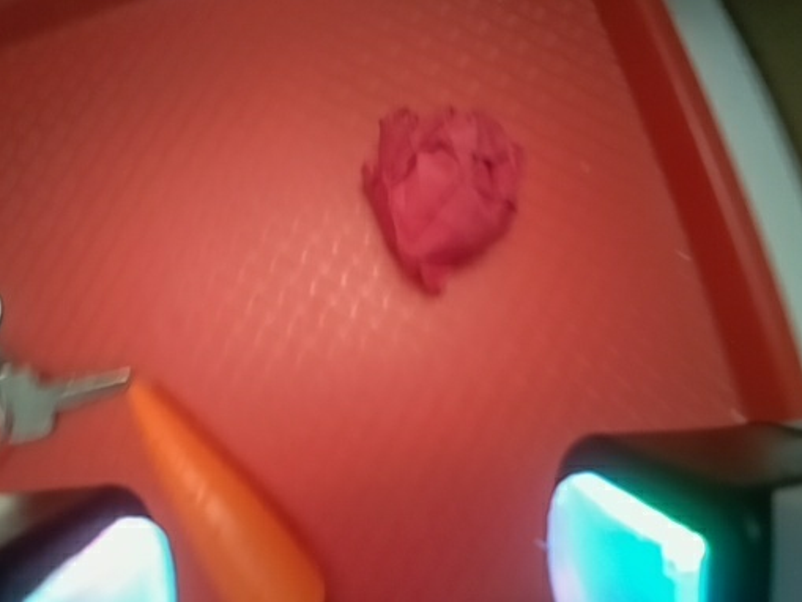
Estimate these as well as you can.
Looking at the image, the red paper at pixel (441, 180) is positioned relative to the toy carrot in this vertical direction: up.
Vertical direction in the photo, the toy carrot to the tray at pixel (133, 136): up.
Since the toy carrot won't move, the red paper at pixel (441, 180) must go to the left in the image to meet it.
Carrying the toy carrot to the tray at pixel (133, 136) means a horizontal move to the left in the frame.
